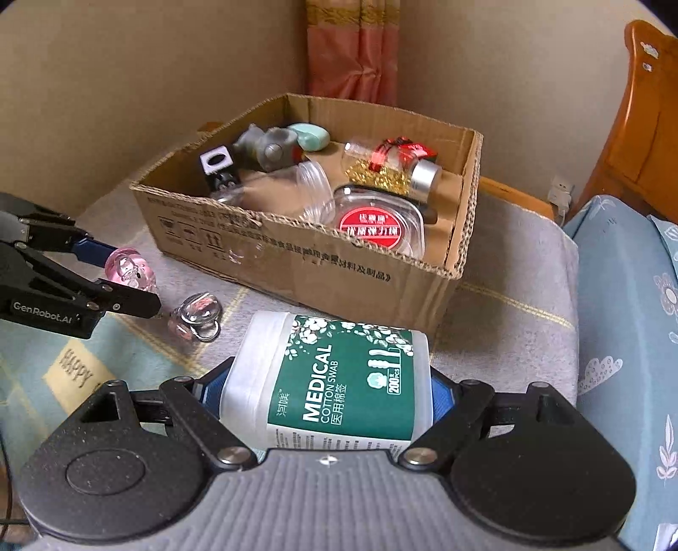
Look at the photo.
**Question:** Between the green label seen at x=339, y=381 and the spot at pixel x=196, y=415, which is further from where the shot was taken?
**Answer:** The green label seen at x=339, y=381

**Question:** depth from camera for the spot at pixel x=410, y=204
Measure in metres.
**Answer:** Approx. 0.222 m

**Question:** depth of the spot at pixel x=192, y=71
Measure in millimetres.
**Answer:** Approx. 436 mm

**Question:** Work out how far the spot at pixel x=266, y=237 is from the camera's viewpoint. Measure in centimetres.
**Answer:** Approx. 18.8 cm

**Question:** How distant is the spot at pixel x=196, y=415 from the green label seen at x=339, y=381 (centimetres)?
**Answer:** Approx. 4.6 cm

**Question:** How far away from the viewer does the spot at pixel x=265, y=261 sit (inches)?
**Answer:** Approx. 8.2 in

